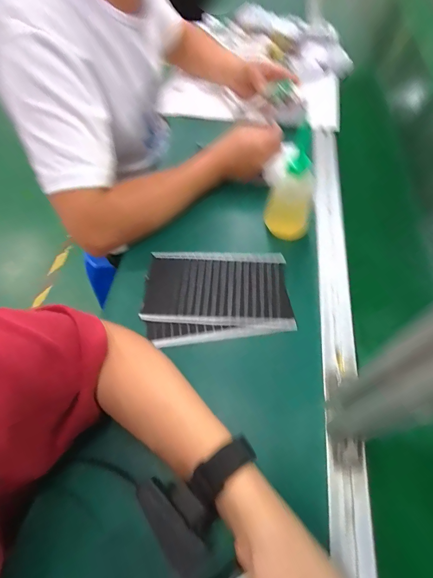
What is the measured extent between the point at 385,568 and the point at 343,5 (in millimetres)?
1798

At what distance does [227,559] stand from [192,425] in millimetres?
122

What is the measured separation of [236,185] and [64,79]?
0.282 m

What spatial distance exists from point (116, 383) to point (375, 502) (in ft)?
1.191

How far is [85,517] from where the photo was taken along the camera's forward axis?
0.299m

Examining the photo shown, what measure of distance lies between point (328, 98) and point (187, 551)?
0.921 m

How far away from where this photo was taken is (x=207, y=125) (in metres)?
0.731

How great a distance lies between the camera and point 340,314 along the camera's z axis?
1.365 ft

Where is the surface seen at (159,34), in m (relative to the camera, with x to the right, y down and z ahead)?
(-0.115, -0.515, 0.625)

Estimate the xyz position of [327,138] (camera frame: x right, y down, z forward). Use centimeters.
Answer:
(22.5, -30.6, 62.9)

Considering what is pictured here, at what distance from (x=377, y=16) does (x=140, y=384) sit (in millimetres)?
1800

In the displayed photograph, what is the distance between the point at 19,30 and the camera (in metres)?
0.360

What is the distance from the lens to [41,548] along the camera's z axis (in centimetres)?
28.4

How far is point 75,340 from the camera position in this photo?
0.884 feet

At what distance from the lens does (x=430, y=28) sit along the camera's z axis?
135.2 cm

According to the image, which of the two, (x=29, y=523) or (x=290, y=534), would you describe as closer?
(x=290, y=534)

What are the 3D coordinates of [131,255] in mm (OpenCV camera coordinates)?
(-132, -53, 484)

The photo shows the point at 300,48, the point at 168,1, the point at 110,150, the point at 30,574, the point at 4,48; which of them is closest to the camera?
the point at 30,574

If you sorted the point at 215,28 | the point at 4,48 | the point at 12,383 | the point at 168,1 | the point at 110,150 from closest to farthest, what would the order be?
the point at 12,383, the point at 4,48, the point at 110,150, the point at 168,1, the point at 215,28

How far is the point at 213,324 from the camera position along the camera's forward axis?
0.410m

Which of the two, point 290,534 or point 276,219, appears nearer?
point 290,534

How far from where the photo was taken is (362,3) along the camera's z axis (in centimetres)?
128.1

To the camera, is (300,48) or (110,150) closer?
(110,150)
